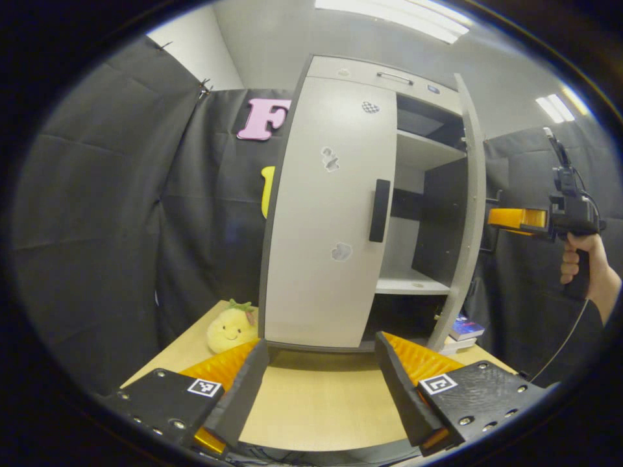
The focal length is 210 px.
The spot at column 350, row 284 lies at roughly 45.3 centimeters from the camera.
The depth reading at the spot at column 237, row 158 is 94.3 centimeters.
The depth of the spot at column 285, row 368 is 48.8 centimeters.
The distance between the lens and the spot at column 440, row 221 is 59.3 centimeters.
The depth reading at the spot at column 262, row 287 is 45.7 centimeters.
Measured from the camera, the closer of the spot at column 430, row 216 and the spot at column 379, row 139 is the spot at column 379, row 139.
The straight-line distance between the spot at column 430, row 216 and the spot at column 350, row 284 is 43.9 centimeters.
